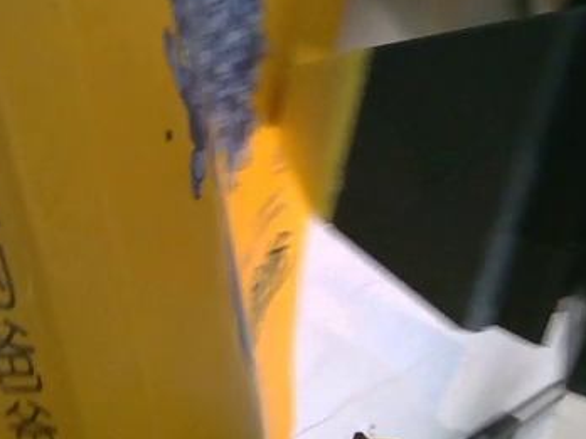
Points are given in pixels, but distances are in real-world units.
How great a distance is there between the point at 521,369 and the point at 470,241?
18.64 inches

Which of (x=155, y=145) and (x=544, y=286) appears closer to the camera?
(x=155, y=145)

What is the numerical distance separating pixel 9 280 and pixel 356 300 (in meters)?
0.222

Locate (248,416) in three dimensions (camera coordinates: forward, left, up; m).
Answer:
(0.073, 0.005, -0.022)

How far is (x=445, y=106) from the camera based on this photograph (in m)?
0.119

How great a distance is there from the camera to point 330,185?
13.5 cm

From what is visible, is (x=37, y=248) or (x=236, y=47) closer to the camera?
(x=37, y=248)

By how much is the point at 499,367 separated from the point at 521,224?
1.329 ft

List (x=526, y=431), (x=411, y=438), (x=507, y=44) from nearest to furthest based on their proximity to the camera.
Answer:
(x=507, y=44)
(x=411, y=438)
(x=526, y=431)

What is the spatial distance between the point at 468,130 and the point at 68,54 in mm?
83

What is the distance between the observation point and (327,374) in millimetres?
274

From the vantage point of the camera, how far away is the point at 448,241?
12.3 cm

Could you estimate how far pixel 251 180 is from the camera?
6.39 inches

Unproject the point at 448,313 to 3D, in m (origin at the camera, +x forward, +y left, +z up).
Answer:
(0.126, -0.028, -0.017)

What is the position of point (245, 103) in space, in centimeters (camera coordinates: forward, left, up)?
(14.9, 1.1, 2.6)

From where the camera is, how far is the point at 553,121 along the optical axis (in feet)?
0.383

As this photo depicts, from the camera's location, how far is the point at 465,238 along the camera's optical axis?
12.2 cm

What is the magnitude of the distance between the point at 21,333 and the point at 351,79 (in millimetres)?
90

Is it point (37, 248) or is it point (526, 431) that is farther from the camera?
point (526, 431)

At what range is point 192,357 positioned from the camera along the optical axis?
63 millimetres

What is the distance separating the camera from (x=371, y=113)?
0.127 meters

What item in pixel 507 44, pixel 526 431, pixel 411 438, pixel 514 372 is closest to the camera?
pixel 507 44
